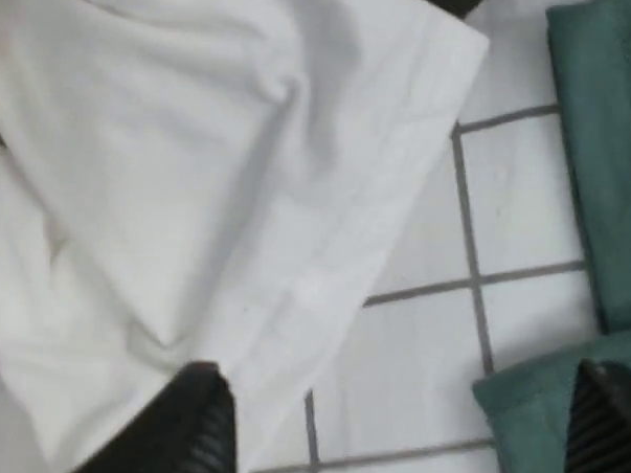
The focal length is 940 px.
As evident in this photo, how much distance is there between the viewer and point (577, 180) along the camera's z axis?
0.756 feet

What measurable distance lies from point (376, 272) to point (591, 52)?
0.078 m

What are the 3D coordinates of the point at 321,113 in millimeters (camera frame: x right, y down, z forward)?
(1, -29, 225)

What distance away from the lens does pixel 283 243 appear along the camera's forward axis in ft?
0.770

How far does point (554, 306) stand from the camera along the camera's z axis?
9.07 inches

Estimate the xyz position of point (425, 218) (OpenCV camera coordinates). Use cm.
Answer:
(2.8, -0.5, 24.3)

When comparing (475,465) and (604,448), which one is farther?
(475,465)

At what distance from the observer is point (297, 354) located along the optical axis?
245 mm

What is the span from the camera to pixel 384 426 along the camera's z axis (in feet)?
0.795

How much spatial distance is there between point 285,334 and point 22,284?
0.066m

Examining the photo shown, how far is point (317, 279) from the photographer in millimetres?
238

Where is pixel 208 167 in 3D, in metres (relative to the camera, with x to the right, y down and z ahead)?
(-0.026, -0.017, 0.231)

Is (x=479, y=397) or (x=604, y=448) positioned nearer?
(x=604, y=448)

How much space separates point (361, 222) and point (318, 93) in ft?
0.112

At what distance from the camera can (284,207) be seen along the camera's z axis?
0.762 ft

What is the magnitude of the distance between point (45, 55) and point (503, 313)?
0.418ft

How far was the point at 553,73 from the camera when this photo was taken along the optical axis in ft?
0.768

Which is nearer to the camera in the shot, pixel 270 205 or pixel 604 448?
pixel 604 448

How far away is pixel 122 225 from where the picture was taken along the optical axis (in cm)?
24.0

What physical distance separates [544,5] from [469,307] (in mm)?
79

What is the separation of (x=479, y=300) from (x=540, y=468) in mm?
43
